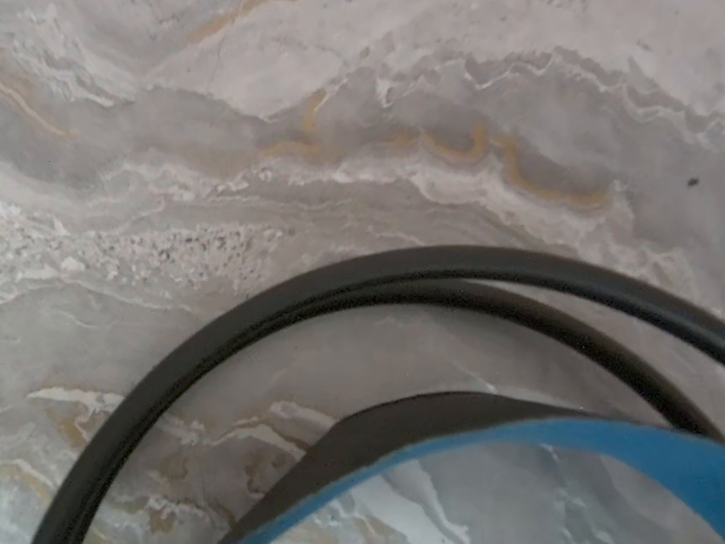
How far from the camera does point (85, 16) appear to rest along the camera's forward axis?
0.132m

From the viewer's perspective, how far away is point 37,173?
4.88 inches

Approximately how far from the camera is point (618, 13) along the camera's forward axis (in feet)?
0.599

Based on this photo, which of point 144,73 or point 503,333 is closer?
point 144,73

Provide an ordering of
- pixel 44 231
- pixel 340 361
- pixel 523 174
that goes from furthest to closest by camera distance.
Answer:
pixel 523 174 > pixel 340 361 > pixel 44 231

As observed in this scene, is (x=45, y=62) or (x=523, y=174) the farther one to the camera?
(x=523, y=174)

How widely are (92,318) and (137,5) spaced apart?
72 mm

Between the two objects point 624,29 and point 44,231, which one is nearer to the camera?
point 44,231

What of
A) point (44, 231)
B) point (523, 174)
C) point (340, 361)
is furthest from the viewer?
point (523, 174)

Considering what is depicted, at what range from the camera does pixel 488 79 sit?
16.8 cm

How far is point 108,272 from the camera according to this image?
5.04 inches

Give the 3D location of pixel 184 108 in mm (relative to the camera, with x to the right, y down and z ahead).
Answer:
(-43, -38, 139)

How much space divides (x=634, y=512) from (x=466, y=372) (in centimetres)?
5.3

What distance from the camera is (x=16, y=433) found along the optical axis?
11.7cm

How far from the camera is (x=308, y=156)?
5.87 inches

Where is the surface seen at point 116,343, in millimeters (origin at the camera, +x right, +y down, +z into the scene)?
(-57, 15, 127)

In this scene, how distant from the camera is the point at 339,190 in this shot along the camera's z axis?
151 millimetres

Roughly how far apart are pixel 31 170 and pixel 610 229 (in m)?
0.145

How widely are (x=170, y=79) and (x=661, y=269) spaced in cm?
13.1

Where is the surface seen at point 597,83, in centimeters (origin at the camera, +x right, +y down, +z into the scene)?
(5.4, -4.4, 17.9)

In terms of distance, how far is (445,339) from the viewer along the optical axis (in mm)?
157

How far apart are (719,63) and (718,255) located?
4.6 centimetres
